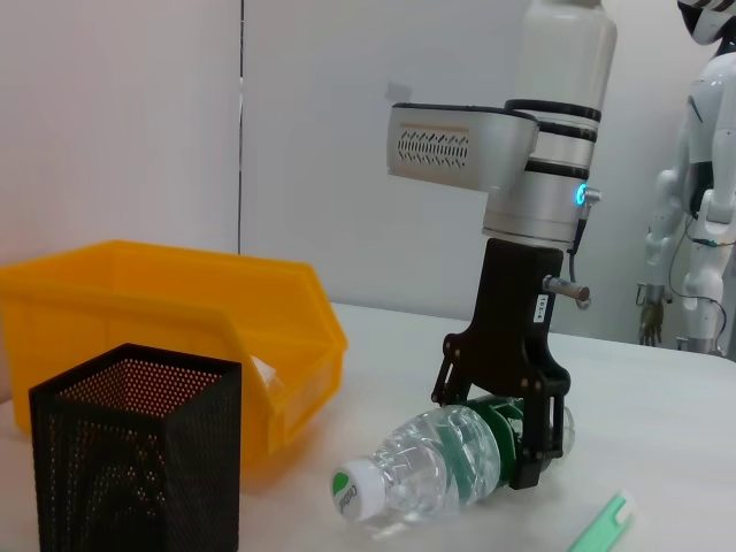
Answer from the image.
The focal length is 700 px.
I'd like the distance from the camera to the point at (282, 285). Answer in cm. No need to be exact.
Around 54 cm.
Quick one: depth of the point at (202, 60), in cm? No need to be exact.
78 cm, roughly.
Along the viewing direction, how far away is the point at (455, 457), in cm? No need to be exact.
About 41 cm.
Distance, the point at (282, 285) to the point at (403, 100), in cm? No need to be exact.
Roughly 37 cm.
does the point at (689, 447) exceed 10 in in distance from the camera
Yep
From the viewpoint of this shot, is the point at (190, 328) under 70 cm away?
Yep
